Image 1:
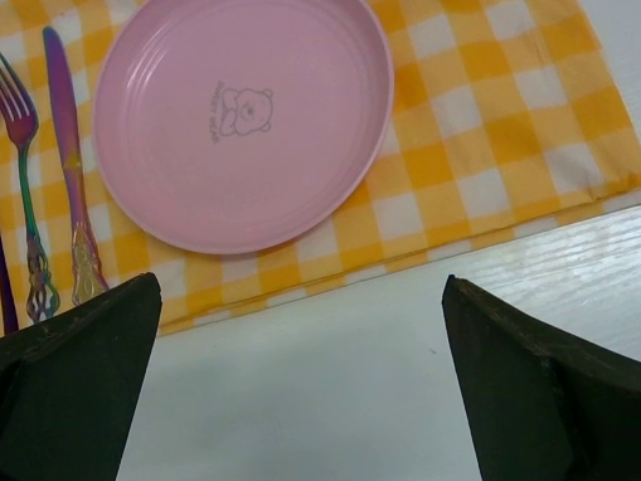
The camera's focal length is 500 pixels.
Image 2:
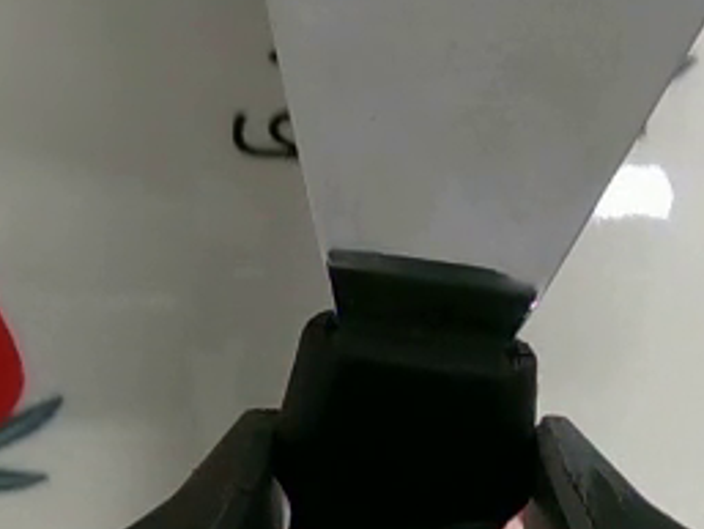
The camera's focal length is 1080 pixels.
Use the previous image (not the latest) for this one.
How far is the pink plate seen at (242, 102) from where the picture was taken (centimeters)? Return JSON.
{"estimate_cm": 32.9}

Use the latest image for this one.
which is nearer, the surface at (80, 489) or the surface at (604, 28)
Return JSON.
{"estimate": "surface at (604, 28)"}

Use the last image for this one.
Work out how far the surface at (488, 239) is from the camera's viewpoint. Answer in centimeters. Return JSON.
{"estimate_cm": 13.1}

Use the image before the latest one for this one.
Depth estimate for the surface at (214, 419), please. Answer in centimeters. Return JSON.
{"estimate_cm": 30.9}

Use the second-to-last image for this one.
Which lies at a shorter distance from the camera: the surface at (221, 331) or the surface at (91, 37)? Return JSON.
{"estimate": "surface at (221, 331)"}

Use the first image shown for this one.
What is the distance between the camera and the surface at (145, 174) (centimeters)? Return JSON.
{"estimate_cm": 33.2}

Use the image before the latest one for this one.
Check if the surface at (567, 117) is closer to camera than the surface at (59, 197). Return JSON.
{"estimate": true}

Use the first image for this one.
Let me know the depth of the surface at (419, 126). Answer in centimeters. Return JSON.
{"estimate_cm": 30.1}

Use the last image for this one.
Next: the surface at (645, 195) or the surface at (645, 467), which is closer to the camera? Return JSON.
{"estimate": "surface at (645, 195)"}

